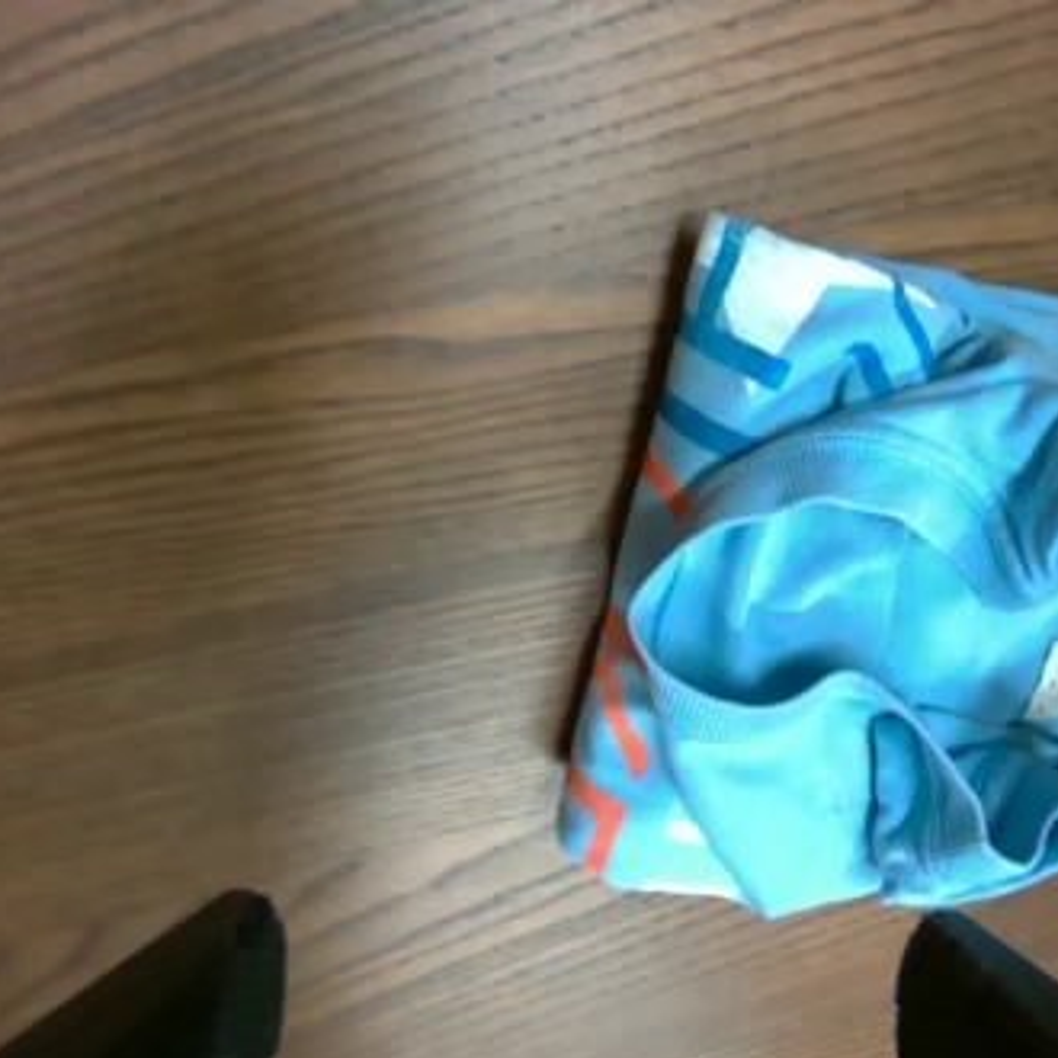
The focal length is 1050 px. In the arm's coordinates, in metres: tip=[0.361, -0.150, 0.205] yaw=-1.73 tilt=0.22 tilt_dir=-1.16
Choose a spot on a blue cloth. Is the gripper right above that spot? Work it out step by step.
Blue cloth: at (976, 476)
Spot straight below the gripper: (458, 448)
Offset right in the picture ≈ 0.125 m
Offset up in the picture ≈ 0.003 m
Picture right, in the arm's axes = (cos(yaw), sin(yaw)) = (cos(-1.73), sin(-1.73)) = (-0.159, -0.987)
Picture up, in the arm's axes = (-sin(yaw), cos(yaw)) = (0.987, -0.159)
Move = offset right × picture right + offset up × picture up = 0.125 × (-0.159, -0.987) + 0.003 × (0.987, -0.159) = (-0.017, -0.124) m
Target = tip + move = (0.361, -0.150) + (-0.017, -0.124) = (0.344, -0.274) m
Length of the move = √((-0.017)² + (-0.124)²) = 0.125 m
Lined up (within 0.02 m)? 0.125 ≥ 0.02, so no
